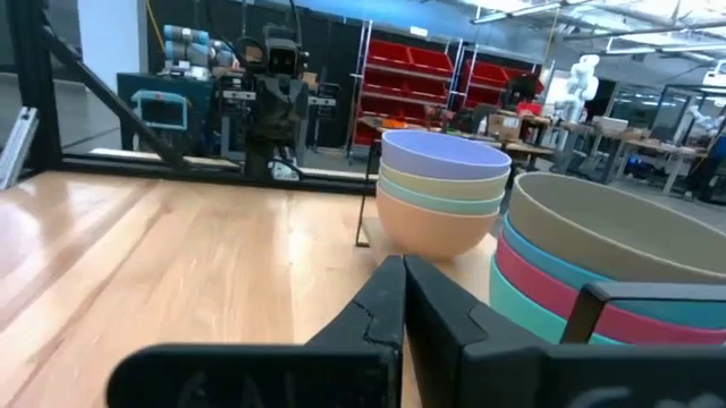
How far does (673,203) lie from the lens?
16.293ft

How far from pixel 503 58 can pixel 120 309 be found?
5.540 meters

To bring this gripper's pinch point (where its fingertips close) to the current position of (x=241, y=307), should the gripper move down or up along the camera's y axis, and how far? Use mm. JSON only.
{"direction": "down", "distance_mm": 86}

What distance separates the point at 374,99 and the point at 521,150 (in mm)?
1936

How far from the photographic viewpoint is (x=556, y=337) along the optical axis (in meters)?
0.220

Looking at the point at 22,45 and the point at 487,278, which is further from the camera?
the point at 22,45

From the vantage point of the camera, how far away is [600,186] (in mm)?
307

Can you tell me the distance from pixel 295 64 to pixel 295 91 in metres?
0.056

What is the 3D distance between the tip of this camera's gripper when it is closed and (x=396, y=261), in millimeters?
10

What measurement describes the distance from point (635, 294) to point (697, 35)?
24.036 ft

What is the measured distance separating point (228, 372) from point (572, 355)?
0.033 m

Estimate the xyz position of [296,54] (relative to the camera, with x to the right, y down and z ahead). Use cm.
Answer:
(-10.6, -23.5, 56.8)

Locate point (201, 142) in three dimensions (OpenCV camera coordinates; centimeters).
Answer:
(-121.3, -47.6, 271.4)

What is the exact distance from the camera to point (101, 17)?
3747 mm

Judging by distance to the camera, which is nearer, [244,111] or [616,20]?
[244,111]

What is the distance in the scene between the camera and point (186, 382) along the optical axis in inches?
1.40

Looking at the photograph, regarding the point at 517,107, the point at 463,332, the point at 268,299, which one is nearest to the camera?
the point at 463,332

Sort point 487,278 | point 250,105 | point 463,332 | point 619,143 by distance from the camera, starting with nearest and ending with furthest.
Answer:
point 463,332 < point 487,278 < point 250,105 < point 619,143

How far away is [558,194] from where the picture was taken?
0.306 meters

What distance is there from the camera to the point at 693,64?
5348 mm

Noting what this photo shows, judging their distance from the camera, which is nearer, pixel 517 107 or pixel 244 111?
pixel 244 111

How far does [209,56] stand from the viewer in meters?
2.639

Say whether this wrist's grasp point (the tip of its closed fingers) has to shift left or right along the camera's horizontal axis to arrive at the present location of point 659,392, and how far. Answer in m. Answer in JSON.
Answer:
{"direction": "right", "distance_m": 0.018}

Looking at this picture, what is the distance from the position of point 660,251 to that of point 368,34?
15.403 feet

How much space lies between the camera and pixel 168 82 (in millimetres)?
2491

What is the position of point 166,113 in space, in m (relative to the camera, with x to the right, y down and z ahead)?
(-1.371, -0.639, 2.518)

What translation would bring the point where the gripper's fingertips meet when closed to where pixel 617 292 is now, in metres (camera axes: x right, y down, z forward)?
(0.087, 0.015, 0.030)
